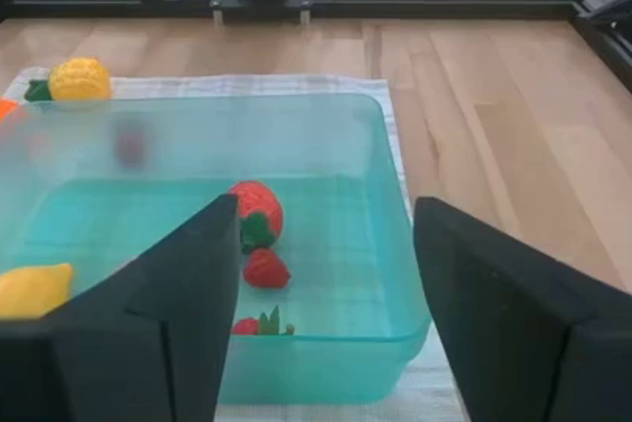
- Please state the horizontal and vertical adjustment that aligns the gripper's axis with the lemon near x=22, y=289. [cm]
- Just 14.0 cm to the left and 10.3 cm down.
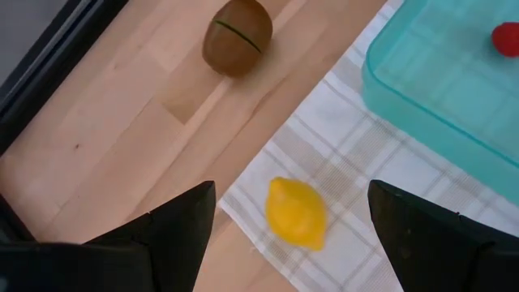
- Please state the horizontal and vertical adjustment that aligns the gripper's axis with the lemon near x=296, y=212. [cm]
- Just 1.3 cm to the right and 4.7 cm down.
